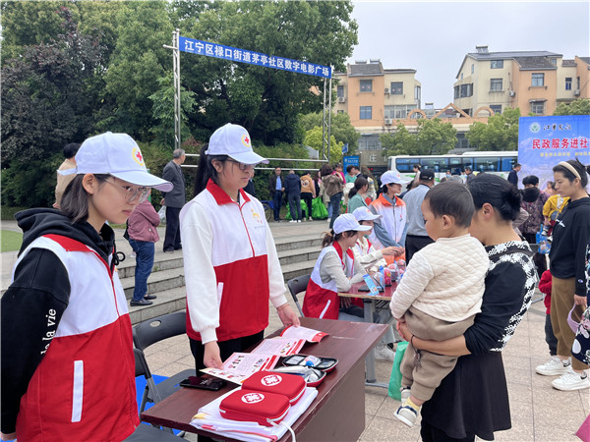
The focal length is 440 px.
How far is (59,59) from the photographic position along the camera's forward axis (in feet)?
50.9

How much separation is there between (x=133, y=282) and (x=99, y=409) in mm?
4553

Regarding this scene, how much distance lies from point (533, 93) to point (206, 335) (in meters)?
53.6

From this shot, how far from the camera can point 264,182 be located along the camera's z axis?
49.9ft

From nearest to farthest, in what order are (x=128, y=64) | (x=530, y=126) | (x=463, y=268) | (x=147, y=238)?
(x=463, y=268) → (x=147, y=238) → (x=530, y=126) → (x=128, y=64)

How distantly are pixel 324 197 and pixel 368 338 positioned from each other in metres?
10.8

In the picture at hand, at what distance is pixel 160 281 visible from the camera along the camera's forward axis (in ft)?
19.6

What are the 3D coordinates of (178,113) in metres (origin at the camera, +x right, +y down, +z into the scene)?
(-2.34, -2.16, 8.84)

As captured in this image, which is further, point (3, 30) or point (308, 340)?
point (3, 30)

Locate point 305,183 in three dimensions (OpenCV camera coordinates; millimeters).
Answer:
(301, -1105, 12828)

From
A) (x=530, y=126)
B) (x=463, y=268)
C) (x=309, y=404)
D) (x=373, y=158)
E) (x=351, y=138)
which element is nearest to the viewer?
(x=309, y=404)

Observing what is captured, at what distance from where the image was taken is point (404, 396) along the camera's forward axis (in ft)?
6.42

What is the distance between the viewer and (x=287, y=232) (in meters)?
10.3

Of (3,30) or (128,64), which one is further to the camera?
(3,30)

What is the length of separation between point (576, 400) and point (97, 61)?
59.1 ft

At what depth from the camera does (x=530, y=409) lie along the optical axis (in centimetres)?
336

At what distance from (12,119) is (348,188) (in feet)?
38.9

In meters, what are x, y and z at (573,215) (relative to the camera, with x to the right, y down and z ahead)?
(2.22, -0.04, 3.50)

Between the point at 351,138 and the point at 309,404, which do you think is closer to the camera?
the point at 309,404

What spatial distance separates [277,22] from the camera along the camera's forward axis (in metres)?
15.5

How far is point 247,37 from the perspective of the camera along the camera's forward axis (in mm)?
15633

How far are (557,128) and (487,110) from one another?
130 ft

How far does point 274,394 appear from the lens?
55.5 inches
